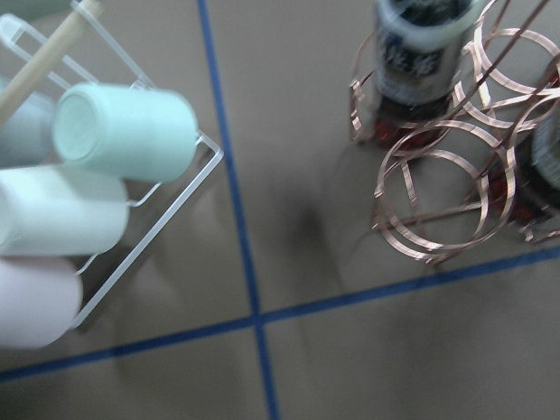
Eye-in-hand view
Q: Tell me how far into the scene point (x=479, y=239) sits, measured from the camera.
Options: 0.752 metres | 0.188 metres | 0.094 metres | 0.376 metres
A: 0.376 metres
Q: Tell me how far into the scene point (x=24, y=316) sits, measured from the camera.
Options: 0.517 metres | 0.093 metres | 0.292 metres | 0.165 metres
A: 0.292 metres
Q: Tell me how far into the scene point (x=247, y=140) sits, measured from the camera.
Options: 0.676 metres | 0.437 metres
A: 0.437 metres
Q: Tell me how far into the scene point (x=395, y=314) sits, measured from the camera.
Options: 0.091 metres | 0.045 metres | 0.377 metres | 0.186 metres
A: 0.377 metres
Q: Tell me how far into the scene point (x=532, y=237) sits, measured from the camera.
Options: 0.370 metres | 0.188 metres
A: 0.370 metres
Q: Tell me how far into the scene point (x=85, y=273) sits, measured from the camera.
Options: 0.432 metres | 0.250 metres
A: 0.432 metres
